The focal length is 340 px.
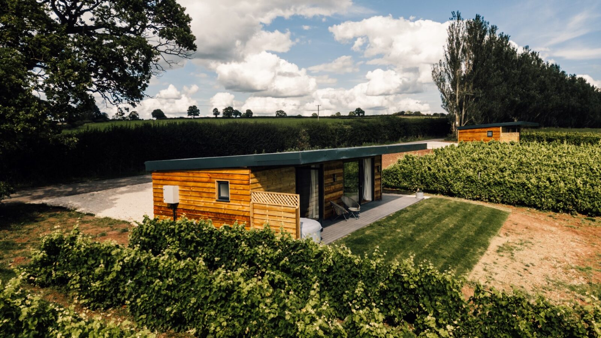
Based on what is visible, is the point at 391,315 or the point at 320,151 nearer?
the point at 391,315

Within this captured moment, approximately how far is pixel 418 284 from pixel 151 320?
4848mm

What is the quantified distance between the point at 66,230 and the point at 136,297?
7.26 m

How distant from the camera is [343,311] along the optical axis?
256 inches

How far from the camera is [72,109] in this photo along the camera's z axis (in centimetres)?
1568

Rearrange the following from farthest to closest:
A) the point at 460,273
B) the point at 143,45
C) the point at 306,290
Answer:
the point at 143,45
the point at 460,273
the point at 306,290

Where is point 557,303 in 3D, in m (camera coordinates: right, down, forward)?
(5.62, 2.94, 7.44)

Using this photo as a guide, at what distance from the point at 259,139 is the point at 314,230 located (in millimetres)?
22139

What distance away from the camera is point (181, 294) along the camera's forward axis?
592 cm

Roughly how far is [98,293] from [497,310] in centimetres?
719

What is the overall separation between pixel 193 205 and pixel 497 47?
1899 inches

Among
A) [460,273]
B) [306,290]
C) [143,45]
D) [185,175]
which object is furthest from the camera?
[143,45]

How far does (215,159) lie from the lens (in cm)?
1035

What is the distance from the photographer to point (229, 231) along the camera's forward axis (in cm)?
816

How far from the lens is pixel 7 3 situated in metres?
13.5

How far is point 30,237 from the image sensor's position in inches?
435

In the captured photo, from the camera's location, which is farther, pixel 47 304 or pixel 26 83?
pixel 26 83

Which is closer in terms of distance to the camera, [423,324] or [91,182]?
[423,324]

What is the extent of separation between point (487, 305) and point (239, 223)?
22.7ft

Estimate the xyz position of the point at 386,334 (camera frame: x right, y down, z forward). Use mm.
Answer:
(1149, 2211, 4555)

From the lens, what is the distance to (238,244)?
7.88m

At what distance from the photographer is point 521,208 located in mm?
15398

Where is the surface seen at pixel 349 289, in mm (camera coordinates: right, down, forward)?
(925, 2297, 6469)
